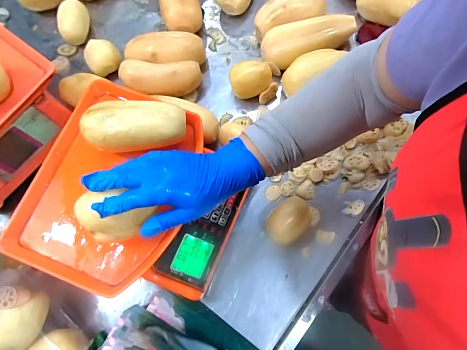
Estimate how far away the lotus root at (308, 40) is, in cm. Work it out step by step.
Opposite edges: (260, 55), (354, 17)
True size ≈ 19.7 cm
Apparent size = √((354 − 260)² + (55 − 17)²) = 101 px
Focal length ≈ 300 px
Depth = focal length × true size ÷ apparent size = 300 × 19.7 ÷ 101 = 58.5 cm
